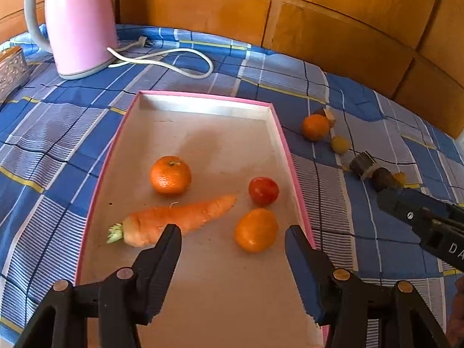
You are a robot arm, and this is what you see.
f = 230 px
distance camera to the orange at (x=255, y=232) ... 7.1 inches
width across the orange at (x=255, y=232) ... 1.6 inches
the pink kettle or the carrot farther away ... the pink kettle
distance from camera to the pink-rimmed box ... 6.2 inches
